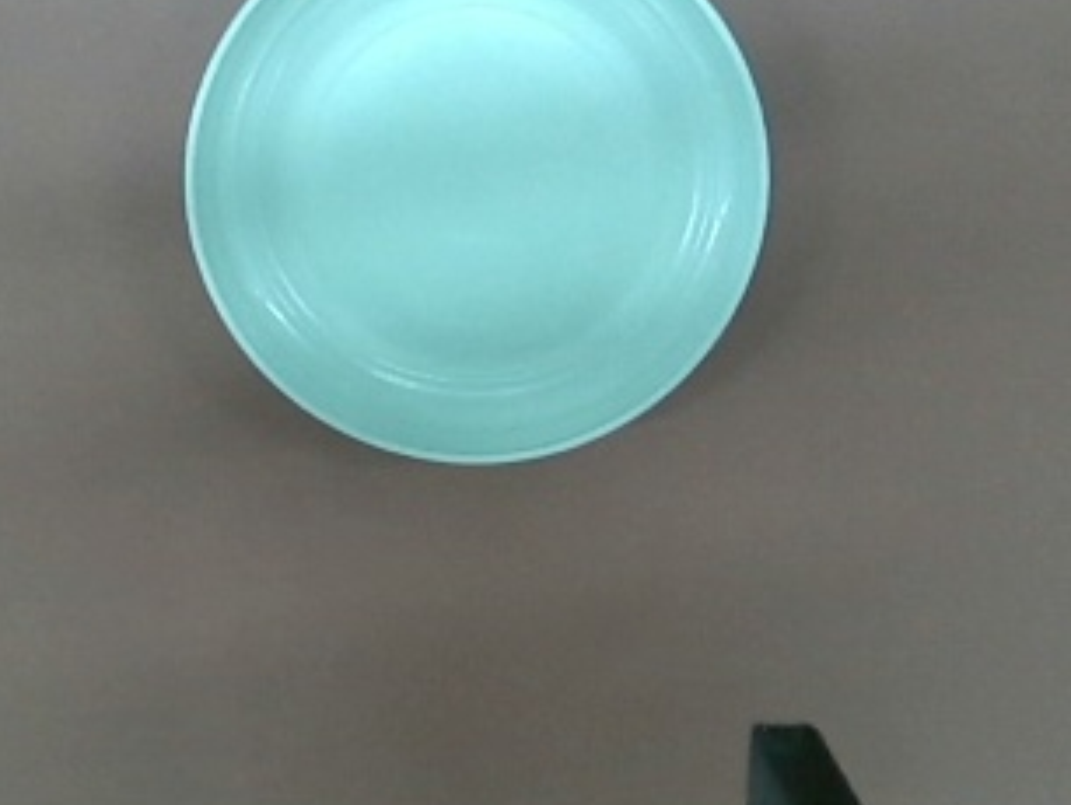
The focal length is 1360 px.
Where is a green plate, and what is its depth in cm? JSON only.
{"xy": [477, 148], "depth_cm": 47.7}
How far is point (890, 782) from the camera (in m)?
0.538
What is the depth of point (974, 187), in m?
0.483
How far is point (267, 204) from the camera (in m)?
0.478
